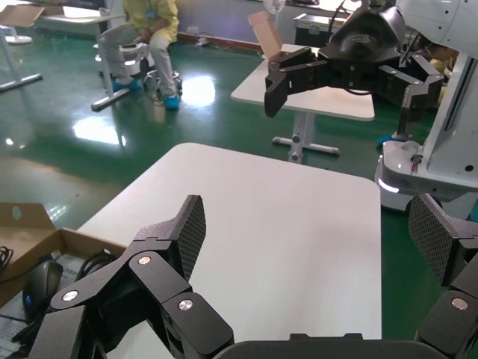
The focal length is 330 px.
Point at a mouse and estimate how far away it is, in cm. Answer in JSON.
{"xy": [42, 284], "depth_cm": 45.5}
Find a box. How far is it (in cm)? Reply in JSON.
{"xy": [13, 224], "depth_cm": 58.0}
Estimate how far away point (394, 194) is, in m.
2.06
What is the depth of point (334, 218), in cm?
73.8
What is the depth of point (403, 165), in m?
2.00
